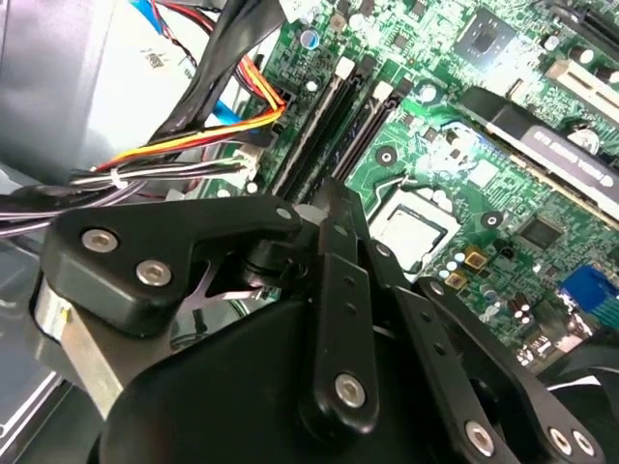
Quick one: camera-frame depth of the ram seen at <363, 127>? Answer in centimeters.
That's 20.1 cm.
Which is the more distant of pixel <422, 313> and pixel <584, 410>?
Farther: pixel <584, 410>
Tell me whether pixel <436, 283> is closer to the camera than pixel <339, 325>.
No
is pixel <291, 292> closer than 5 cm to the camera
No
